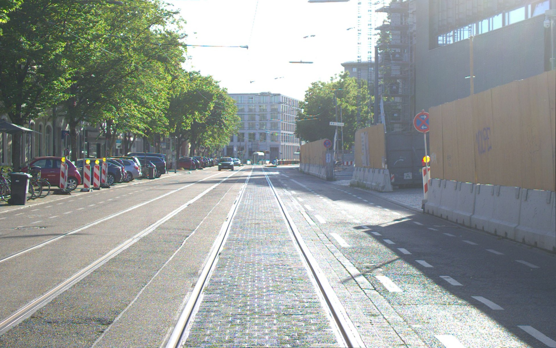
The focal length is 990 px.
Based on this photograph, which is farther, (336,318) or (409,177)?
(409,177)

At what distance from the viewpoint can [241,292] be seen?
11.3 metres

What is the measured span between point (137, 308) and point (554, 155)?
31.6ft

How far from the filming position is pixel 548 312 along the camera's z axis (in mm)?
9966

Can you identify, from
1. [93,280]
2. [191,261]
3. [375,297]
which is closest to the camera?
[375,297]

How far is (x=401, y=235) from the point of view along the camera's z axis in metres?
19.9

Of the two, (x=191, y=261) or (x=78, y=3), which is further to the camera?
(x=78, y=3)

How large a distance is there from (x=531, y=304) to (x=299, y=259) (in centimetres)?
506

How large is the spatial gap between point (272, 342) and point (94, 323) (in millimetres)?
1821

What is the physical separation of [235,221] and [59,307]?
1366cm

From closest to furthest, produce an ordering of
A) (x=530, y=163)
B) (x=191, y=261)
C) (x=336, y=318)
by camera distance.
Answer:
(x=336, y=318)
(x=191, y=261)
(x=530, y=163)

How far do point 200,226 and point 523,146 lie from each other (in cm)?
721

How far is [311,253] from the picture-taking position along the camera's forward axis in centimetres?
1618

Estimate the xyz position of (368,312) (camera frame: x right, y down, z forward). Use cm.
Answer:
(91, 139, 979)

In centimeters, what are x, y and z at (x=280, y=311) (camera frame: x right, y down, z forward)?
(4, 138, 978)

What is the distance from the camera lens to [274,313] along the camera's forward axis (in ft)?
31.7

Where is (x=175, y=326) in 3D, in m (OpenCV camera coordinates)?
(-0.91, 1.41, 8.98)

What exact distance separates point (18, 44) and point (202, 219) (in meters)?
15.4

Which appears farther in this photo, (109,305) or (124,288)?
(124,288)

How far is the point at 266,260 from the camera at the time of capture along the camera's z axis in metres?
14.7

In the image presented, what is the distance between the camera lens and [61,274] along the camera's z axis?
503 inches

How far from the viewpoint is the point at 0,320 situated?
911 cm

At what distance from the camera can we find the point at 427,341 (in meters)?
8.34
